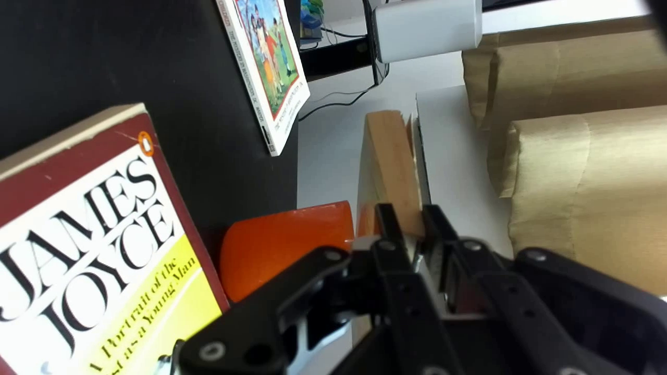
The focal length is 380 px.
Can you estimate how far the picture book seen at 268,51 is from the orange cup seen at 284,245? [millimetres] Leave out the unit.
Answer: 206
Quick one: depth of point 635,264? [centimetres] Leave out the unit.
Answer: 51.2
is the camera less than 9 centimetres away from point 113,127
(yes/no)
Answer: No.
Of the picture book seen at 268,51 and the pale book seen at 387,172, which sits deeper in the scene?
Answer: picture book
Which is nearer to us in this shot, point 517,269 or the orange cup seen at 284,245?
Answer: point 517,269
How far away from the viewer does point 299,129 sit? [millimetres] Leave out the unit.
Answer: 941
